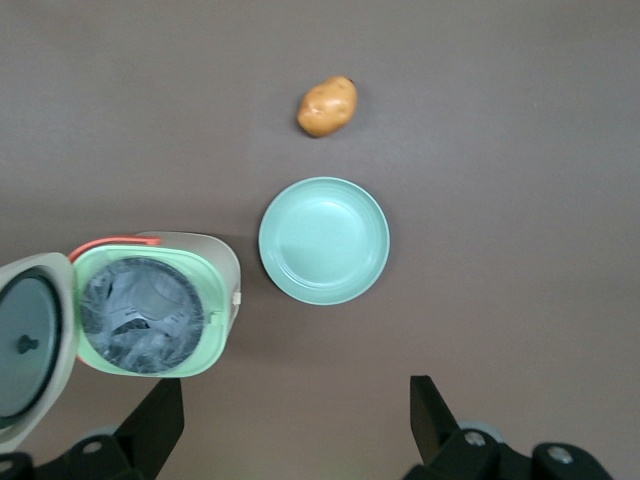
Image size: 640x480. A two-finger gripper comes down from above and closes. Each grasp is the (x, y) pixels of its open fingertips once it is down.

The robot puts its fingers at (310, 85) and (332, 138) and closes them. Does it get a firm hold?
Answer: Yes

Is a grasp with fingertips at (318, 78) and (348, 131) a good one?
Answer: Yes

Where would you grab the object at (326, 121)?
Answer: [[313, 81], [341, 136]]

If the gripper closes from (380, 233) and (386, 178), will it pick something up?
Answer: No

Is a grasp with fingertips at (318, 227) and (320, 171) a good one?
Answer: Yes

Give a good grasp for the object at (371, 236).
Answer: [[336, 231], [390, 231]]

